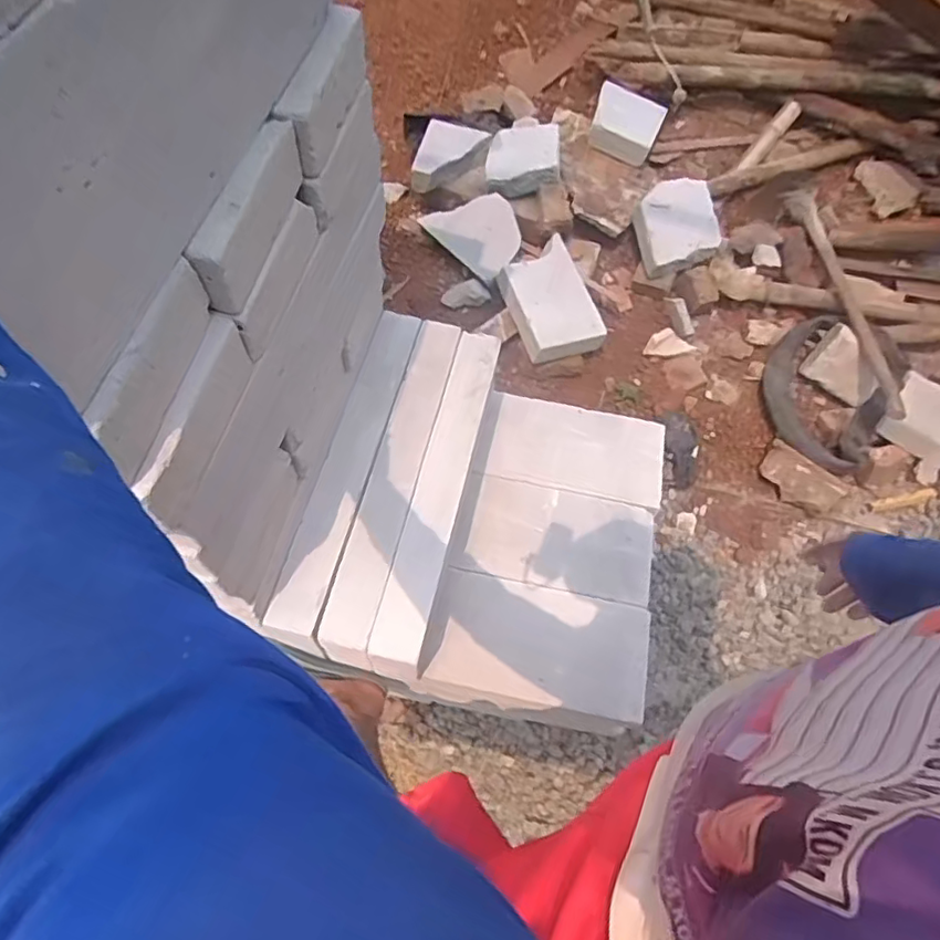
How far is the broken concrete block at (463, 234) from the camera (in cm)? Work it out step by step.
Opposite edges: (419, 218), (493, 284)
Physical size ≈ 28.0 cm
Size in the image = √((493 - 419)² + (284 - 218)²) = 99 px
Focal length ≈ 630 px
Distance from the camera = focal length · physical size / size in the image = 630 · 28.0 / 99 = 178.2 cm
